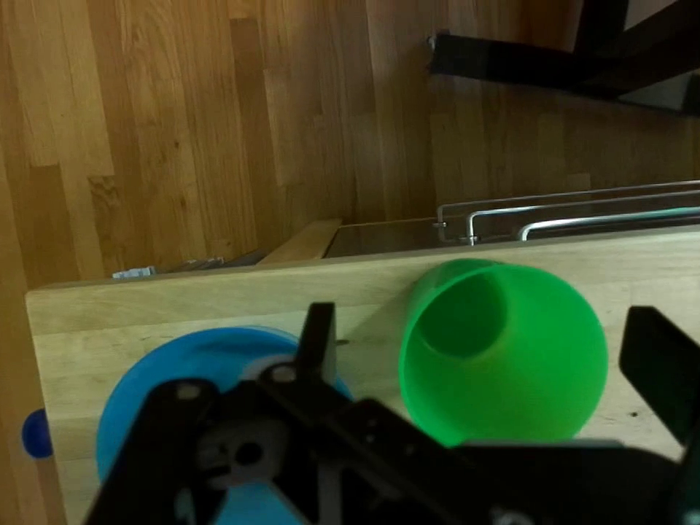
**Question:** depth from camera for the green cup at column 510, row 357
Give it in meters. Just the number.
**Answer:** 0.259

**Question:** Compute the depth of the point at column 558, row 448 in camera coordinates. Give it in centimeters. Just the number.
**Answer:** 9.4

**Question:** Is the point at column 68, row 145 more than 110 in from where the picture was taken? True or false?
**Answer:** false

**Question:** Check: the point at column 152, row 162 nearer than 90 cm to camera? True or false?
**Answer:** false

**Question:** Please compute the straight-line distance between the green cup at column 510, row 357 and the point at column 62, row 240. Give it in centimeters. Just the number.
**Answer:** 115.5

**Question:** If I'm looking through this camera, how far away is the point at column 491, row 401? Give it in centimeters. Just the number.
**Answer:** 23.9

